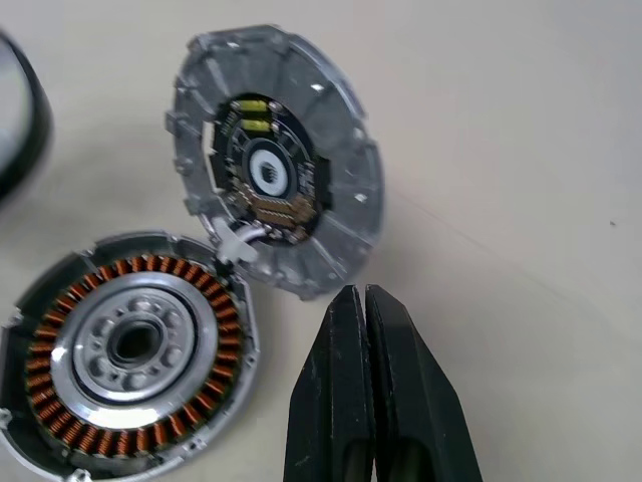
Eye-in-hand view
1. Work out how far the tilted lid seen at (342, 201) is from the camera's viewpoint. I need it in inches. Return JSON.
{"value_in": 4.2}
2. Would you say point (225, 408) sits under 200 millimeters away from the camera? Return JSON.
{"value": true}
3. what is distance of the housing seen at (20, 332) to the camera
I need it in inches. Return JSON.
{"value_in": 5.3}
